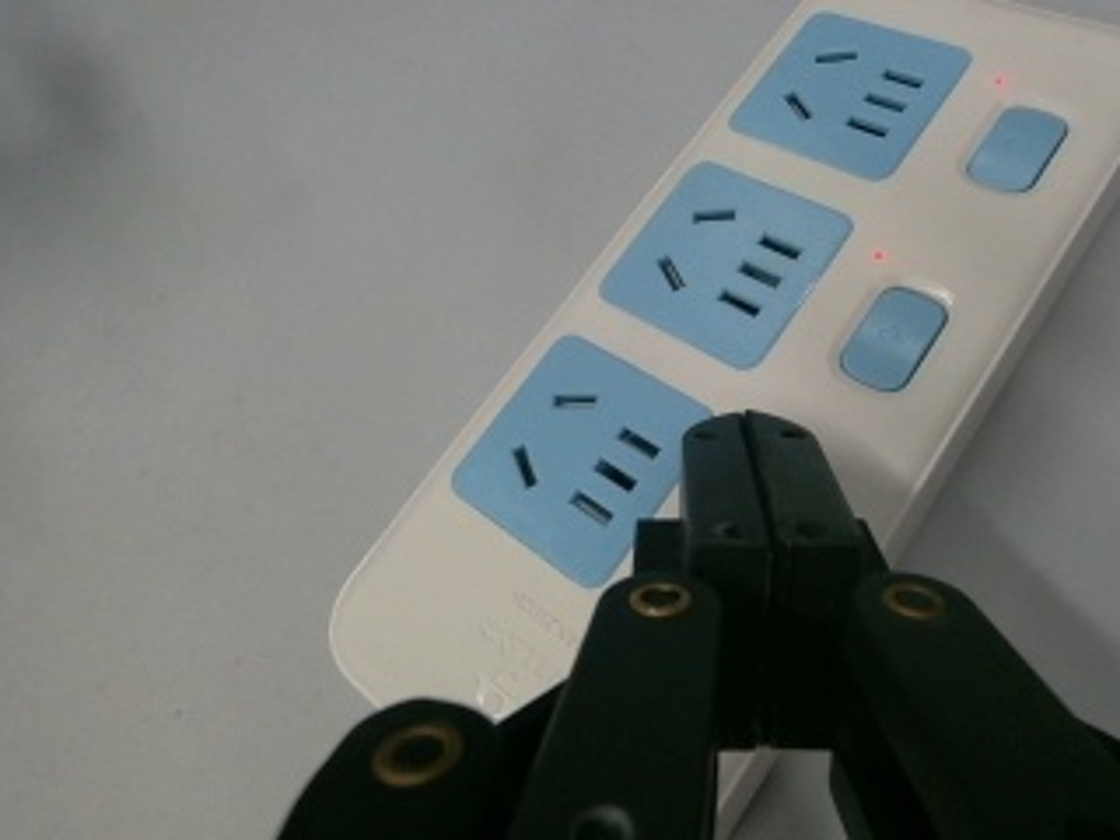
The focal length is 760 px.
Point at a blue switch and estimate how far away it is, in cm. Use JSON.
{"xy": [1023, 141], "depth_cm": 12.8}
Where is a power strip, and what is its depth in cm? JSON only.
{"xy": [820, 285], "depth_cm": 12.6}
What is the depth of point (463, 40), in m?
0.225
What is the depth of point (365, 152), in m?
0.215
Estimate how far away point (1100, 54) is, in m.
0.132
